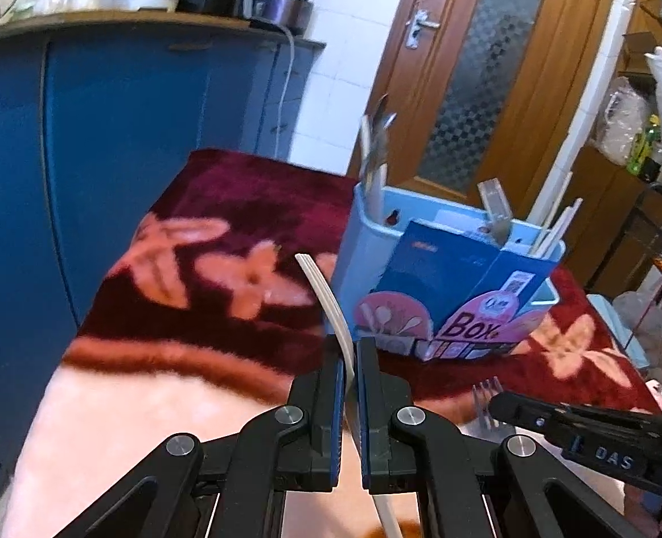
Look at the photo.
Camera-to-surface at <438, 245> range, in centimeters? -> Measured from the camera, the surface at <438, 245> is 20.1 centimeters away.
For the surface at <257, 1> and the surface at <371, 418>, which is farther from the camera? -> For the surface at <257, 1> versus the surface at <371, 418>, the deeper object is the surface at <257, 1>.
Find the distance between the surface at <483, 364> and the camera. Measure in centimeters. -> In camera coordinates, the surface at <483, 364> has a depth of 27.2 centimeters.
